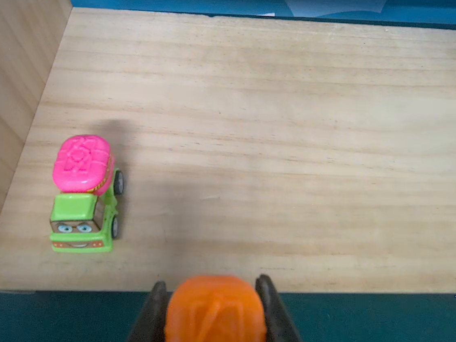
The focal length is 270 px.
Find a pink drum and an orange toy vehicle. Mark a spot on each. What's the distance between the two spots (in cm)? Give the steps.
Pink drum: at (82, 164), depth ≈ 13.2 cm
Orange toy vehicle: at (215, 317), depth ≈ 6.6 cm
Difference in the image plane ≈ 6.8 cm
Depth difference = 13.2 - 6.6 = 6.6 cm
Distance = sqrt(difference in the image plane^2 + depth difference^2) = sqrt(6.8^2 + 6.6^2) = 9.5 cm
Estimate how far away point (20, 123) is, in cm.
16.7
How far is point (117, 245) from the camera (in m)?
0.147
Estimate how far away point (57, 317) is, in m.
0.135
